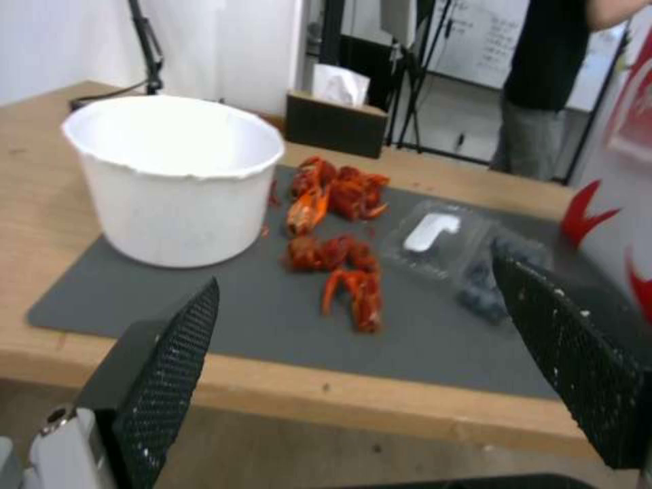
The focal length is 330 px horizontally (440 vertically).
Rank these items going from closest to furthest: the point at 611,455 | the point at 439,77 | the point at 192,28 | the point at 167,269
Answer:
the point at 611,455
the point at 167,269
the point at 192,28
the point at 439,77

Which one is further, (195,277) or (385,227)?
(385,227)

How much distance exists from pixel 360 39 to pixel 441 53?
62.8 centimetres

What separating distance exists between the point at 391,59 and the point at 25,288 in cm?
240.8

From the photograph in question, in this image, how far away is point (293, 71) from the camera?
775 millimetres

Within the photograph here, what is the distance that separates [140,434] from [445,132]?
3.186m

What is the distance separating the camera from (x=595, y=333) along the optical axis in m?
0.074

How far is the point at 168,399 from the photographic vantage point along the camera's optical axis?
8.4 centimetres

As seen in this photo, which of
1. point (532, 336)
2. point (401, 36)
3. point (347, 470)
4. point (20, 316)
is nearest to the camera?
point (532, 336)

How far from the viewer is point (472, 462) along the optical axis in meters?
1.156

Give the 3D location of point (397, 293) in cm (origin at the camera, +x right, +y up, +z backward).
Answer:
(8.7, -4.1, -39.6)

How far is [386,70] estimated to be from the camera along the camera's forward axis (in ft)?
7.841

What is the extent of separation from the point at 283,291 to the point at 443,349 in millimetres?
173

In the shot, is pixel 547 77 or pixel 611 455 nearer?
pixel 611 455

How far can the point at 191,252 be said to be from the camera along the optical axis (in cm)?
34.6

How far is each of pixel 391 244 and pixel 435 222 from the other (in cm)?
8.5

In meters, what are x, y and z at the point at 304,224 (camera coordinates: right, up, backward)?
(-0.027, 0.022, -0.433)

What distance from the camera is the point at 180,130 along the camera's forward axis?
0.470 m

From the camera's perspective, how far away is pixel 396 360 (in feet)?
1.036

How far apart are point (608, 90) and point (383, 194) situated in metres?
3.106

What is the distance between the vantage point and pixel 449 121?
2.908m

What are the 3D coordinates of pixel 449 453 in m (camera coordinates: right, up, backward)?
(0.444, -0.551, -1.171)

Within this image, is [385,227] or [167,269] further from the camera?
[385,227]
